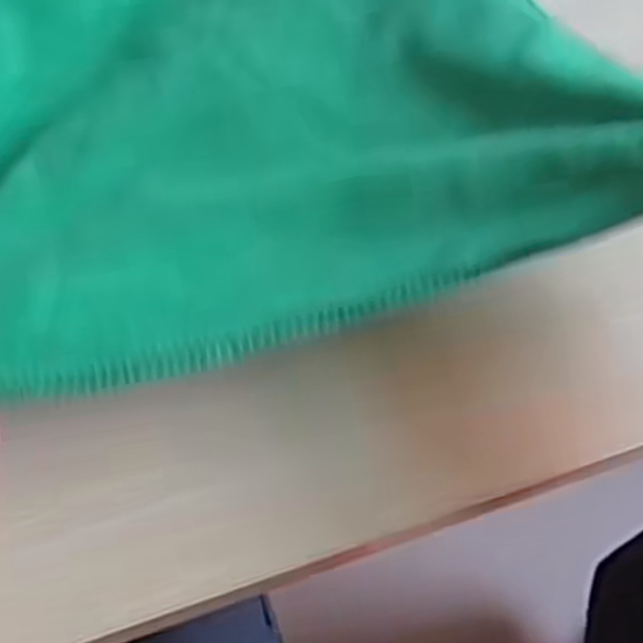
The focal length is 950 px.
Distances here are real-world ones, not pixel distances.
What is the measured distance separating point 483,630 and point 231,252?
3.061ft

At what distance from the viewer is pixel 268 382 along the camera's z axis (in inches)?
18.97

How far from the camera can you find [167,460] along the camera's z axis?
0.467m

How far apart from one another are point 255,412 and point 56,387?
0.140 meters

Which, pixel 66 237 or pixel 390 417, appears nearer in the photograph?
pixel 66 237

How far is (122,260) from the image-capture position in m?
0.384

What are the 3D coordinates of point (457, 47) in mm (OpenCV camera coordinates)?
(62, -127, 437)

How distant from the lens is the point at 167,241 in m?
0.392

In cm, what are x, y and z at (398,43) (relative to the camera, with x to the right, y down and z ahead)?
(3.6, -13.2, 44.9)

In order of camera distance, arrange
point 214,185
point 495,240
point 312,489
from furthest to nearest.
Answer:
point 312,489 → point 214,185 → point 495,240

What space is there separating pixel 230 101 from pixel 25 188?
0.341 ft

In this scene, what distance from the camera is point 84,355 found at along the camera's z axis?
1.184 ft

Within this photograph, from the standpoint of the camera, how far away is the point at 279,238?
39.2 cm

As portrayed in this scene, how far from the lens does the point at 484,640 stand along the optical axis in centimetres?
119.5

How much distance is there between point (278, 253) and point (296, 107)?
0.088 metres

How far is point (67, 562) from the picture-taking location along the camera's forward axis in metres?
0.438

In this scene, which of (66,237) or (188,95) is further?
(188,95)

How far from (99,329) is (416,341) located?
17.5cm

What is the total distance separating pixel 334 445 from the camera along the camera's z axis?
1.573ft

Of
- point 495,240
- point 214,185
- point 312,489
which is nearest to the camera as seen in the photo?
point 495,240

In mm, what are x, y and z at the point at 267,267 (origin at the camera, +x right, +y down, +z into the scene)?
(-22, -22, 385)

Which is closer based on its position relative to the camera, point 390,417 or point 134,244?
point 134,244

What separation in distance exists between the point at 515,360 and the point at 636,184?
125 mm
